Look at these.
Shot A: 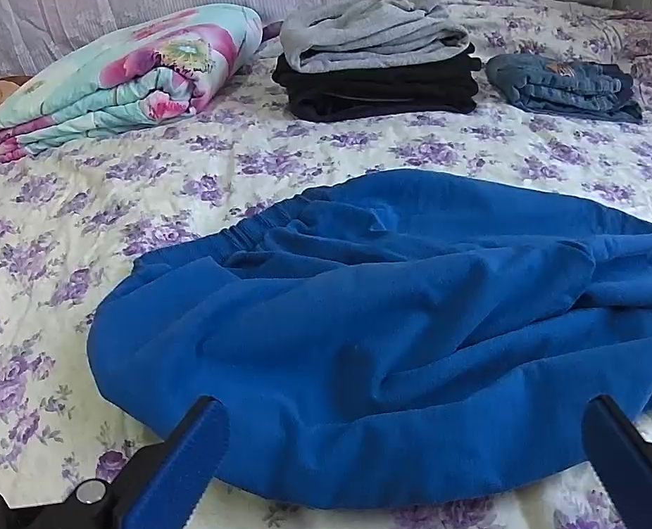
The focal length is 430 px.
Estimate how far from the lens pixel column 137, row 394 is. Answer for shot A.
Approximately 155 mm.
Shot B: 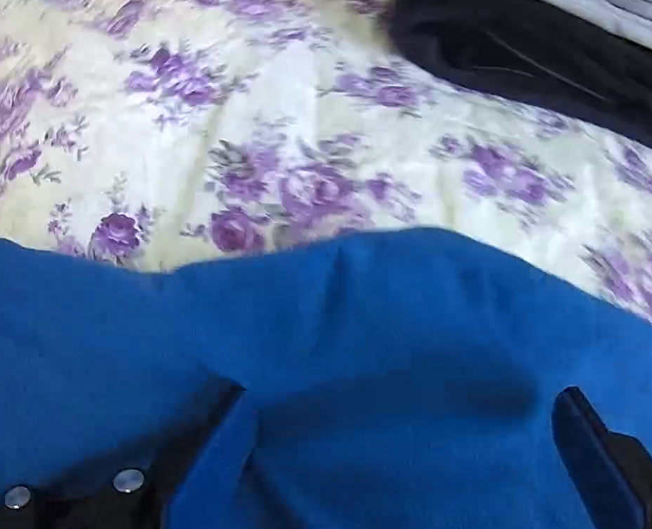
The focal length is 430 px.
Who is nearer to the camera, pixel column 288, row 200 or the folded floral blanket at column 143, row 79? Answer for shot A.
Pixel column 288, row 200.
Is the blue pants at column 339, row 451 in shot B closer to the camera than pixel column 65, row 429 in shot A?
Yep.
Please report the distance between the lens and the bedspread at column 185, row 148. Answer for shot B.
Approximately 160 mm.
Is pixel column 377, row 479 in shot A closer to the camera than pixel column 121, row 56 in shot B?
Yep.
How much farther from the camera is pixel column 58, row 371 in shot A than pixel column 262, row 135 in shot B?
43 mm.
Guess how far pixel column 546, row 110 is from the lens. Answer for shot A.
Approximately 546 mm.
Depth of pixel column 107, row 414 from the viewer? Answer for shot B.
Approximately 98 mm.
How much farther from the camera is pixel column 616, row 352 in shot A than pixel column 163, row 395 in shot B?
51 mm.
